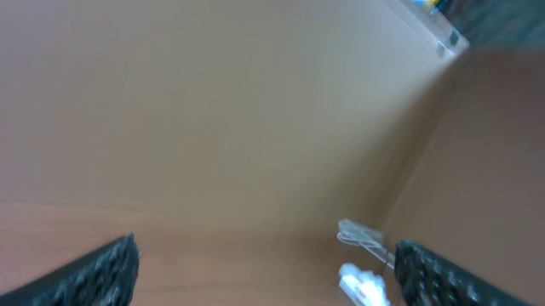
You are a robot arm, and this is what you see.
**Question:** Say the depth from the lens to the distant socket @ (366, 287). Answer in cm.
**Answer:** about 64.0 centimetres

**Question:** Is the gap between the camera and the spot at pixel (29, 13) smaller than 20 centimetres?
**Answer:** no

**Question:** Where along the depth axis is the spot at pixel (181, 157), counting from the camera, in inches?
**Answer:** about 24.8 inches

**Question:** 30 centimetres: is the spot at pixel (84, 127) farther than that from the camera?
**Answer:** yes

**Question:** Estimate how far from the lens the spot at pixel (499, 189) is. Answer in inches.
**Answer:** about 32.2 inches

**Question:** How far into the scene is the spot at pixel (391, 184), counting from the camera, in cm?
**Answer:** about 104.4 centimetres

